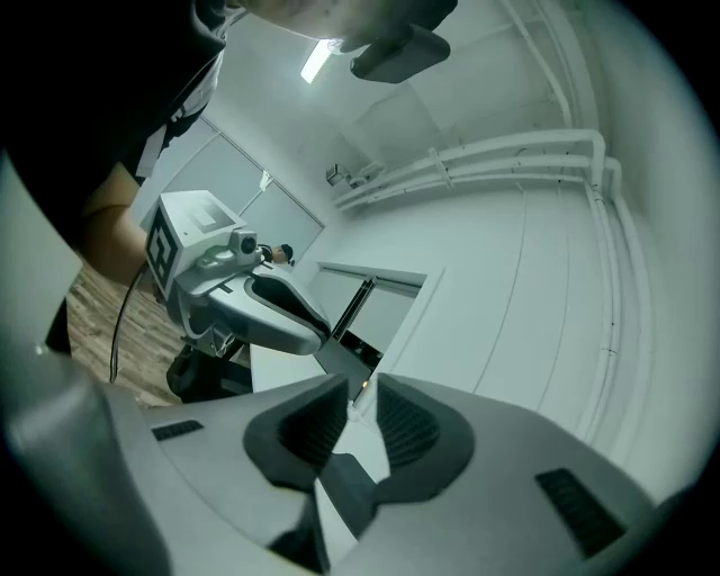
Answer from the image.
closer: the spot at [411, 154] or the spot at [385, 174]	The spot at [385, 174].
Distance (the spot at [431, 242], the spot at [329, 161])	2.5 meters.
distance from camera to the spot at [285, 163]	2.2 meters.
